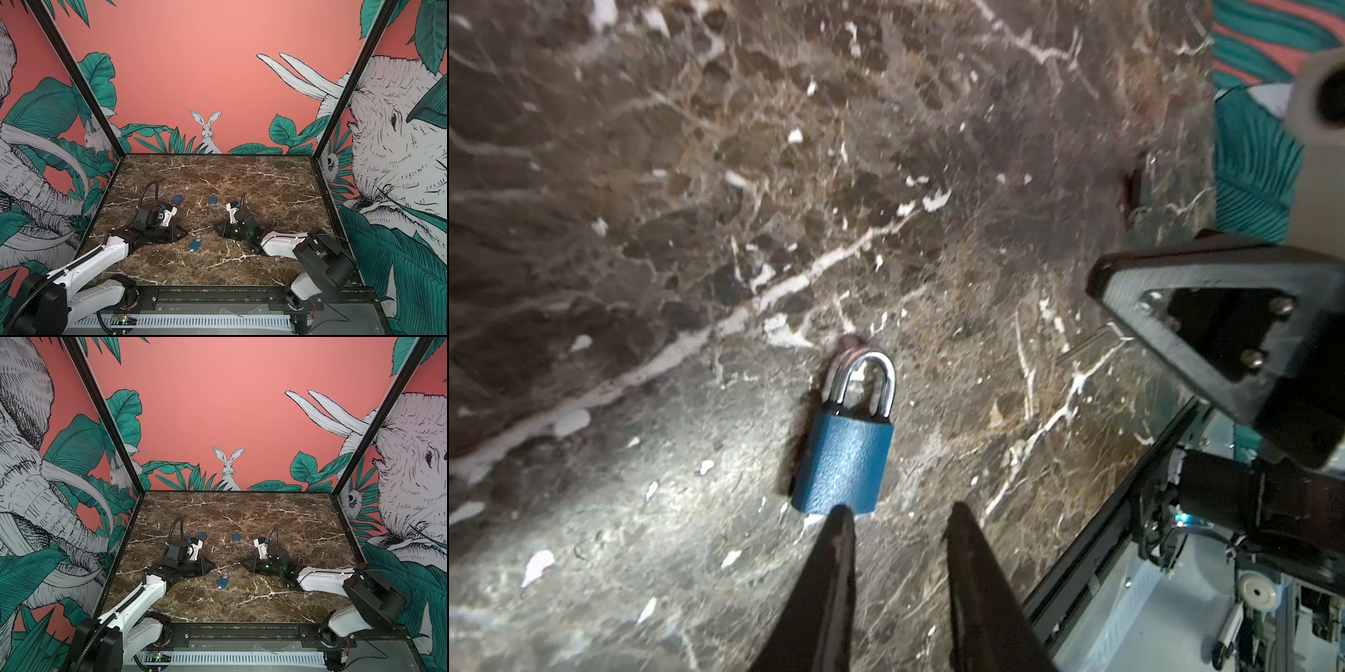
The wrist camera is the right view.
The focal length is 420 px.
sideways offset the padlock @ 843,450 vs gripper I'd say 21 millimeters to the left.
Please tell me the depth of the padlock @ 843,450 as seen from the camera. Around 162 millimeters.
